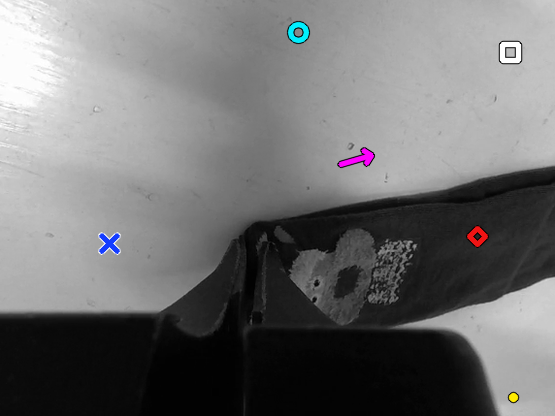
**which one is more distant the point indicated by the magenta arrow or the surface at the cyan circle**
the point indicated by the magenta arrow

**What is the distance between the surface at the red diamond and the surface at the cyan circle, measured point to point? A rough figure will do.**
approx. 0.13 m

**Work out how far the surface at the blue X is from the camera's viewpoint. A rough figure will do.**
approx. 0.14 m

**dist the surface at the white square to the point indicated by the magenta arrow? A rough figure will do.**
approx. 0.06 m

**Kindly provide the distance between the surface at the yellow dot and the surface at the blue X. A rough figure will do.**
approx. 0.43 m

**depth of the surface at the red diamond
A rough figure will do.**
approx. 0.19 m

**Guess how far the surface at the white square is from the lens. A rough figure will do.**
approx. 0.14 m

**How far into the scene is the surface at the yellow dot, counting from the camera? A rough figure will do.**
approx. 0.39 m

